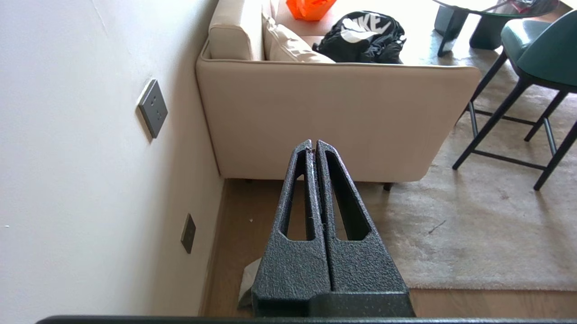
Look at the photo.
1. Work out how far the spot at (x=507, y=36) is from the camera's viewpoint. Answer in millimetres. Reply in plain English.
That's 1203 mm.
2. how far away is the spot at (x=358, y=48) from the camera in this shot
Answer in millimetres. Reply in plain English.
Looks like 1194 mm.
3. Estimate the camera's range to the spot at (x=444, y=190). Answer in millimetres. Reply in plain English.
1373 mm or so.
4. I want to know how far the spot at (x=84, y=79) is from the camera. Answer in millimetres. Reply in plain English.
Estimated at 377 mm.
